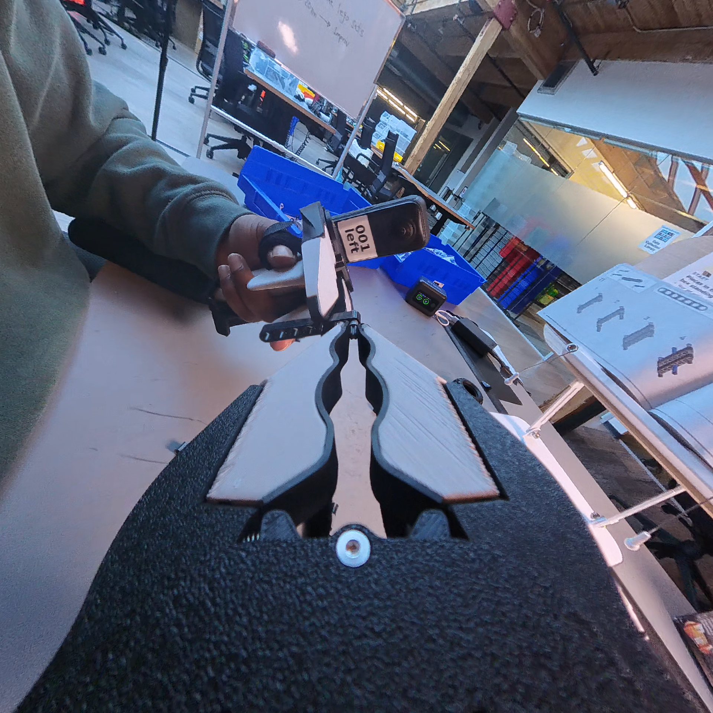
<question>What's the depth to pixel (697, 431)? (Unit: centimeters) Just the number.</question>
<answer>28.3</answer>
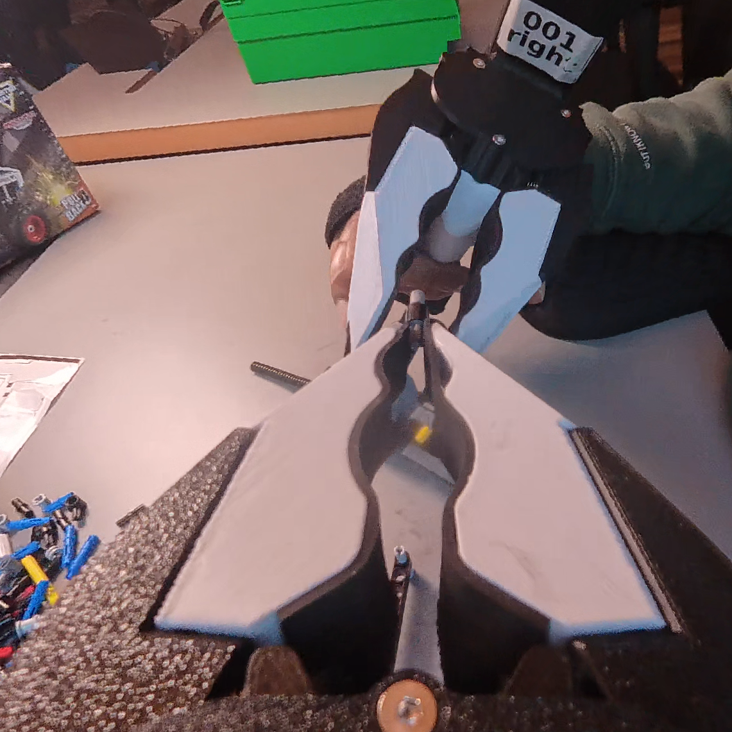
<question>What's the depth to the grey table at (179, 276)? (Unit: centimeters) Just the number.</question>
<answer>48.2</answer>
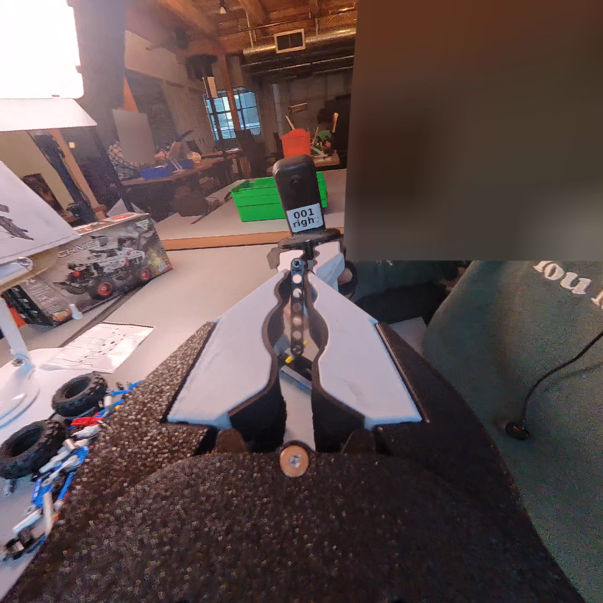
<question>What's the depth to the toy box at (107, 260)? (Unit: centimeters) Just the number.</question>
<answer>53.6</answer>
